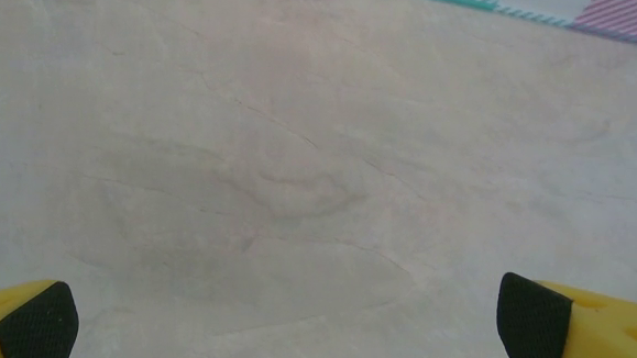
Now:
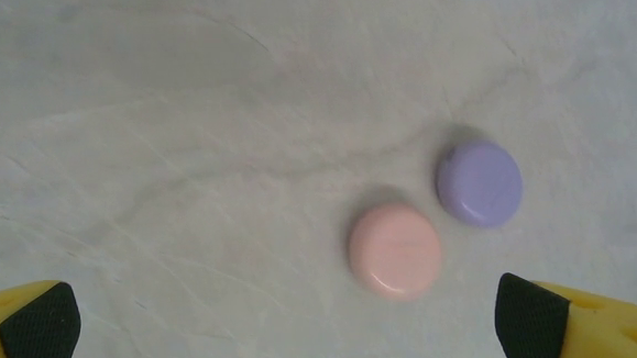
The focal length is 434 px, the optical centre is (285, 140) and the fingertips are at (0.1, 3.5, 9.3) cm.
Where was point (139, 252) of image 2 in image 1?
out of view
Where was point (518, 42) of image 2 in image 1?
out of view
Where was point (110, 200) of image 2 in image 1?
out of view
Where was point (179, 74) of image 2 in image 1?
[336, 296]
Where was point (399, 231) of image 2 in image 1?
out of view
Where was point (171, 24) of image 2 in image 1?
[326, 252]
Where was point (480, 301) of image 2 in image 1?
out of view
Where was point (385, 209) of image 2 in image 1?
out of view
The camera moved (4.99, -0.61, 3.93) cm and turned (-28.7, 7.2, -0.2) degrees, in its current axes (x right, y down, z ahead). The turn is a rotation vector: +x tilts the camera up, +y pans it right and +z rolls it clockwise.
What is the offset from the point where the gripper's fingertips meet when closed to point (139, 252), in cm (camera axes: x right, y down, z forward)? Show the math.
Same point in image 1: out of view, so can't triangulate
Estimated depth ≈ 20.4 cm
Right of the camera = (x − centre x) × depth ÷ focal length = (139 − 285) × 20.4 ÷ 434 = -6.9 cm
Down from the camera = (y − centre y) × depth ÷ focal length = (252 − 140) × 20.4 ÷ 434 = 5.3 cm
From the fingertips = (right, down, depth) − fingertips = (-6.9, 5.3, 20.4) − (0.1, 3.5, 9.3) = (-7.0, 1.8, 11.1) cm
Is that point where the fingertips would close? no
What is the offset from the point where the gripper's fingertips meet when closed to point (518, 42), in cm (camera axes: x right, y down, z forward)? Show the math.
Same point in image 1: out of view, so can't triangulate
Estimated depth ≈ 28.0 cm
Right of the camera ≈ 15.2 cm
Down from the camera ≈ -6.5 cm
From the fingertips = (right, down, depth) − fingertips = (15.2, -6.5, 28.0) − (0.1, 3.5, 9.3) = (15.1, -10.0, 18.7) cm
Is that point where the fingertips would close? no
